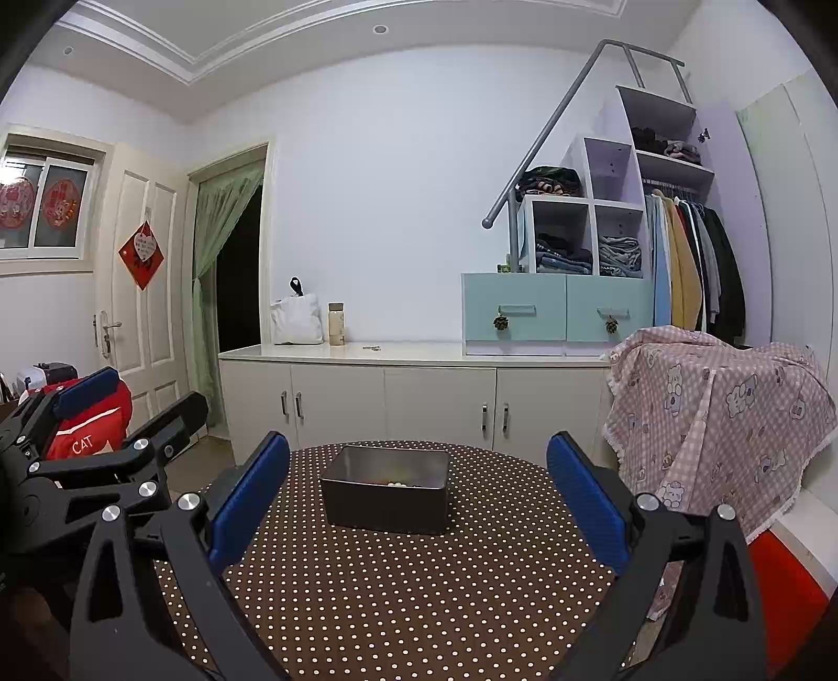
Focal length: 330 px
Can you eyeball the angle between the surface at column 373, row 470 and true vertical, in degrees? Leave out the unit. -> 2
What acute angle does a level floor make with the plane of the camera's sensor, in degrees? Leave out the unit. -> 83
